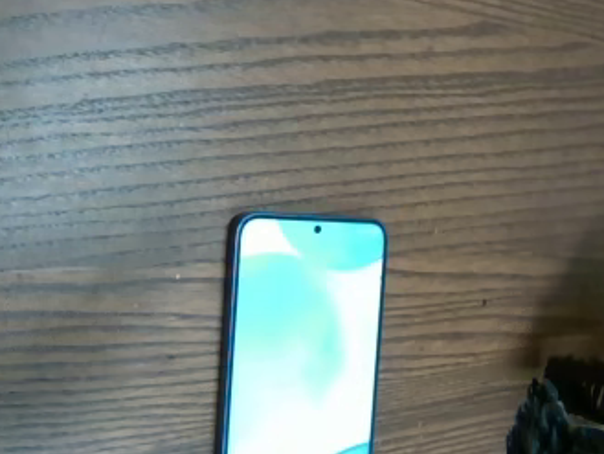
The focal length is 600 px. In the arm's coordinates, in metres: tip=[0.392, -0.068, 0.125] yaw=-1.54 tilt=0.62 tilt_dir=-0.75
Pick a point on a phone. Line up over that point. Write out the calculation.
Phone: pixel (305, 263)
Where the gripper would land: (69, 297)
Error right in the image ≈ 0.095 m
Error up in the image ≈ 0.010 m
Image right, in the arm's axes = (cos(yaw), sin(yaw)) = (cos(-1.54), sin(-1.54)) = (0.031, -1.000)
Image up, in the arm's axes = (-sin(yaw), cos(yaw)) = (1.000, 0.031)
Move = error right × image right + error up × image up = 0.095 × (0.031, -1.000) + 0.010 × (1.000, 0.031) = (0.013, -0.095) m
Goal = tip + move = (0.392, -0.068) + (0.013, -0.095) = (0.405, -0.163) m
Distance to move = √(0.013² + (-0.095)²) = 0.096 m
Lined up already (within 0.02 m)? 0.096 ≥ 0.02, so no
